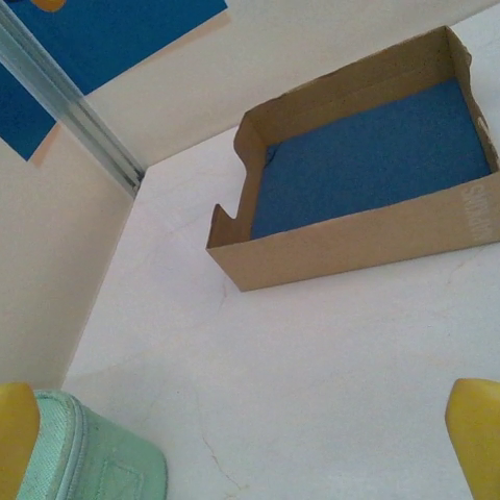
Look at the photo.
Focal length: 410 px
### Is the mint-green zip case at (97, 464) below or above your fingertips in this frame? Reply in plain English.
In the frame, the mint-green zip case at (97, 464) is below the fingertips.

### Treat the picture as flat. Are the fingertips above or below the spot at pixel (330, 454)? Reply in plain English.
The fingertips appear above the spot at pixel (330, 454) in the picture.

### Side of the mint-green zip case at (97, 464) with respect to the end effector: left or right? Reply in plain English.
To line up with the mint-green zip case at (97, 464), the gripper must shift left.

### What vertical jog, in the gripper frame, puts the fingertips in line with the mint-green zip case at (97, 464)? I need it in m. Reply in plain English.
The up/down offset of the mint-green zip case at (97, 464) from the tool axis, in the end effector's frame, is 0.136 m down.

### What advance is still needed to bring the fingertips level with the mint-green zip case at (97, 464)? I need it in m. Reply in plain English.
Depth-wise, along the approach, the mint-green zip case at (97, 464) lies in front of the fingers by 0.084 m.

